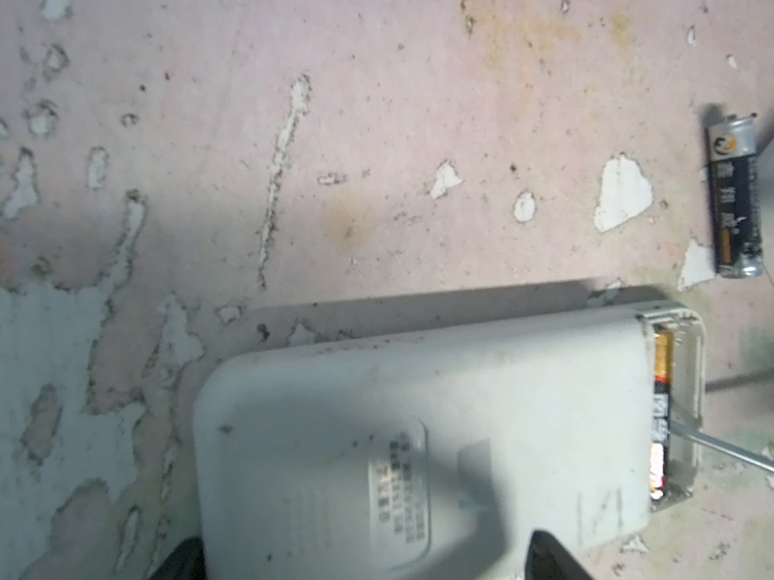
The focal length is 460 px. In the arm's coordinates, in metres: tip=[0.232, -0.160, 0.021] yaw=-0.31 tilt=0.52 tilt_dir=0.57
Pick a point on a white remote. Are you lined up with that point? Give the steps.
White remote: at (401, 443)
Where the gripper would land: (359, 555)
Gap right in the picture ≈ 0.008 m
Gap up in the picture ≈ 0.022 m
Picture right, in the arm's axes = (cos(yaw), sin(yaw)) = (cos(-0.31), sin(-0.31)) = (0.952, -0.305)
Picture up, in the arm's axes = (-sin(yaw), cos(yaw)) = (0.305, 0.952)
Move = gap right × picture right + gap up × picture up = 0.008 × (0.952, -0.305) + 0.022 × (0.305, 0.952) = (0.014, 0.019) m
New position = tip + move = (0.232, -0.160) + (0.014, 0.019) = (0.246, -0.141) m
Distance to move = √(0.014² + 0.019²) = 0.024 m
Lined up (within 0.02 m)? 0.024 ≥ 0.02, so no
